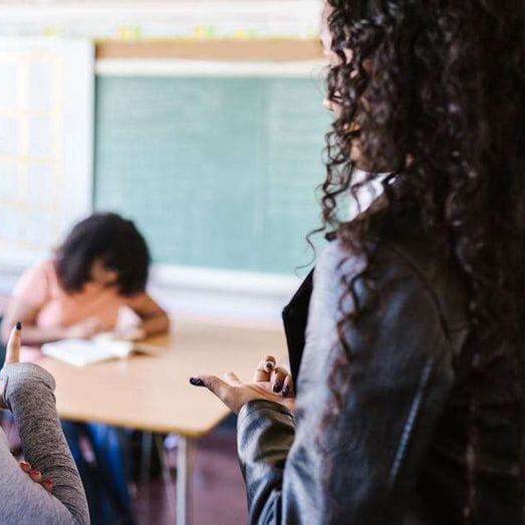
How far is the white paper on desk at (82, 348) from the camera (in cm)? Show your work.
Opposite edges: (44, 355), (133, 343)
True span: about 30.1 cm
Span in pixels = sqrt((133 - 44)^2 + (355 - 343)^2) = 90 px
Focal length: about 910 px
Depth = focal length * true span / span in pixels = 910 * 30.1 / 90 = 304.3 cm
